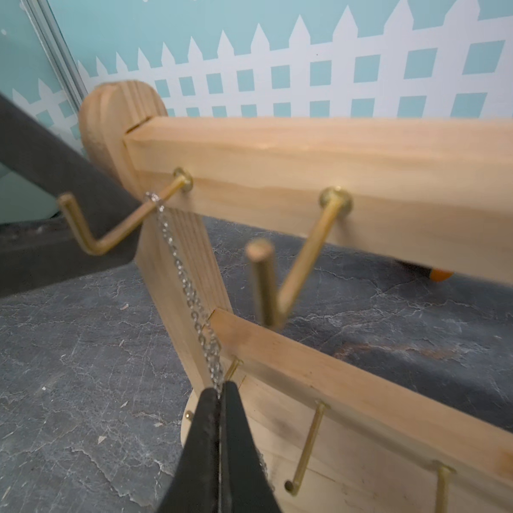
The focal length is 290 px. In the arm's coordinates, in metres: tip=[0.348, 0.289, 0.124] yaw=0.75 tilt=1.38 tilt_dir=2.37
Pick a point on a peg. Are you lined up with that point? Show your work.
Peg: at (133, 222)
Going straight down, the gripper lands at: (262, 510)
Gap right in the picture ~ -0.011 m
Gap up in the picture ~ 0.021 m
Picture right, in the arm's axes = (cos(yaw), sin(yaw)) = (cos(0.75), sin(0.75)) = (0.732, 0.682)
Picture up, in the arm's axes = (-sin(yaw), cos(yaw)) = (-0.682, 0.732)
Move = gap right * picture right + gap up * picture up = -0.011 * (0.732, 0.682) + 0.021 * (-0.682, 0.732) = (-0.022, 0.008) m
Target = tip + move = (0.348, 0.289) + (-0.022, 0.008) = (0.326, 0.297) m
Distance to move = sqrt((-0.022)**2 + 0.008**2) = 0.023 m
Lined up (within 0.02 m)? 0.023 >= 0.02, so no
